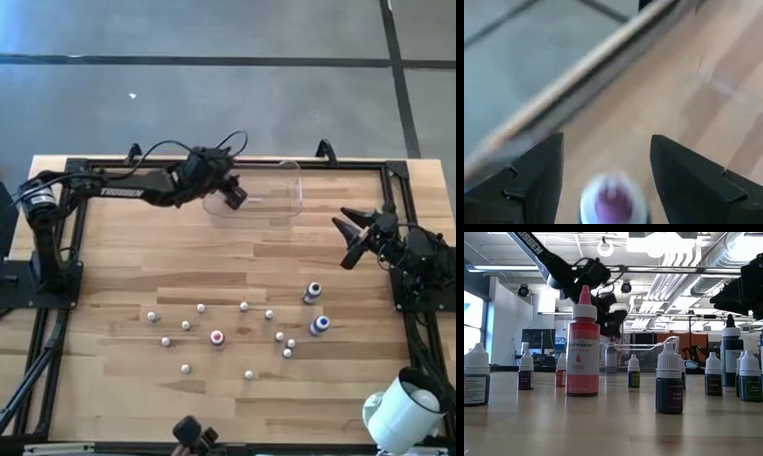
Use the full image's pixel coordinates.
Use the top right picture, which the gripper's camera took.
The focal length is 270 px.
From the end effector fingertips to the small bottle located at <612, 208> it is 2.4 centimeters.
